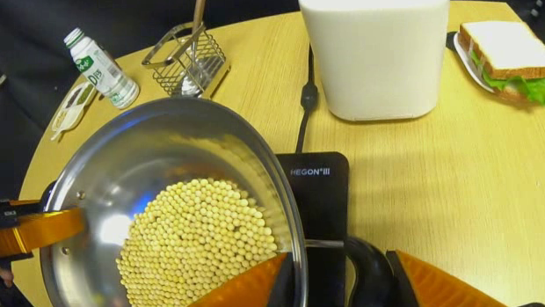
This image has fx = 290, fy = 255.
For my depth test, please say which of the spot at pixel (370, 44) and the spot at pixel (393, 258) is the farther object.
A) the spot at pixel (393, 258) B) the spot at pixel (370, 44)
B
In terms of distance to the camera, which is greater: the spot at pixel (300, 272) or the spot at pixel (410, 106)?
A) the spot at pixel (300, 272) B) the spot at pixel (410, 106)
B
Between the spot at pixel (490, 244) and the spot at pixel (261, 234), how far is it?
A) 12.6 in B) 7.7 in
B
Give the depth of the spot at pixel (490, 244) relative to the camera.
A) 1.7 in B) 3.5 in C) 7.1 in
C
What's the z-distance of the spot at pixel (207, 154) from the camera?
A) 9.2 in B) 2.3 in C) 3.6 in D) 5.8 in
A
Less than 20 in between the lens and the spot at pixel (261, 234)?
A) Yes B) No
A
